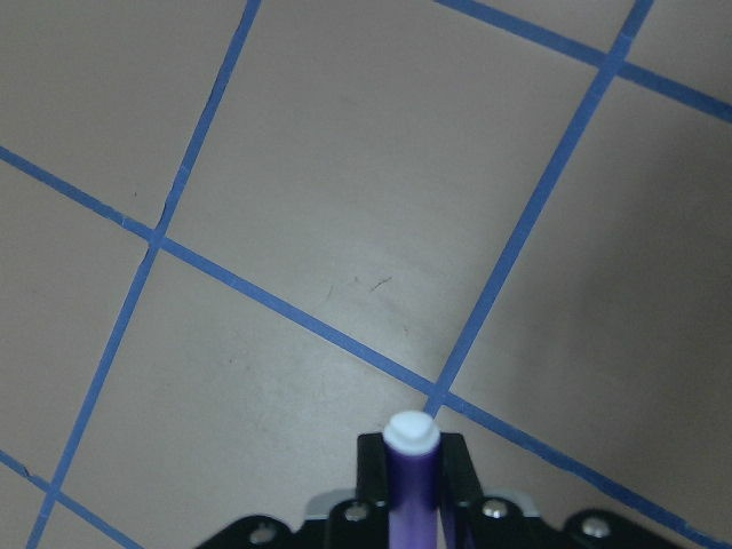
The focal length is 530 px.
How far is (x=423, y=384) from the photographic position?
371 mm

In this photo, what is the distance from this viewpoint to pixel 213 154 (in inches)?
15.45

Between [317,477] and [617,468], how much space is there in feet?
0.679

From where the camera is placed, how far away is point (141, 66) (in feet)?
1.312

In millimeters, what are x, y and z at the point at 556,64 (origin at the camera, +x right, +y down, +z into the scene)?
(119, -135, 338)

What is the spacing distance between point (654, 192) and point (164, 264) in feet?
1.140

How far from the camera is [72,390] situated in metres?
0.434

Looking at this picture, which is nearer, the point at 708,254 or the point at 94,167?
the point at 708,254

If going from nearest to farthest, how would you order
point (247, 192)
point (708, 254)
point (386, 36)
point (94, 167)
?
point (708, 254)
point (386, 36)
point (247, 192)
point (94, 167)

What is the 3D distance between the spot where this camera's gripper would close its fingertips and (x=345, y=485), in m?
0.249

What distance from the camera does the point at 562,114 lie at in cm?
33.9

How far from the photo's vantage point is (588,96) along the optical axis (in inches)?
13.18

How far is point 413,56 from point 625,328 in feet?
0.742

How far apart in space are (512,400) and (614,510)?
96mm

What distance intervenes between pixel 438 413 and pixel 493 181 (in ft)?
0.535

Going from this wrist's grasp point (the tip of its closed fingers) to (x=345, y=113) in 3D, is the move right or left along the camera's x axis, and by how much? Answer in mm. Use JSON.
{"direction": "left", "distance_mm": 28}

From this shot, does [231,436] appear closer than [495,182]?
No

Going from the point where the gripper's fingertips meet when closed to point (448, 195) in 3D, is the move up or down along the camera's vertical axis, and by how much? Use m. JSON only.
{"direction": "up", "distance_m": 0.113}

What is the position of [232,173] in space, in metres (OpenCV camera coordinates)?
(-0.100, -0.076, 0.390)

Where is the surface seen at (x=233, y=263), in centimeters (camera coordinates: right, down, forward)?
(-10.1, -1.0, 39.6)

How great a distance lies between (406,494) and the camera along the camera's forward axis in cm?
12.3

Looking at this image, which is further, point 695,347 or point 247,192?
point 247,192

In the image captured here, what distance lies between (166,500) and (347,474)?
153mm

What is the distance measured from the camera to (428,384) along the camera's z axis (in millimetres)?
370

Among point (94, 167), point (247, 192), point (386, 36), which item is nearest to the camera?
point (386, 36)

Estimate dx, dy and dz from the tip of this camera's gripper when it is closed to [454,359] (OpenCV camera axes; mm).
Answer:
(46, 0, 205)

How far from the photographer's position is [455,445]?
146 mm
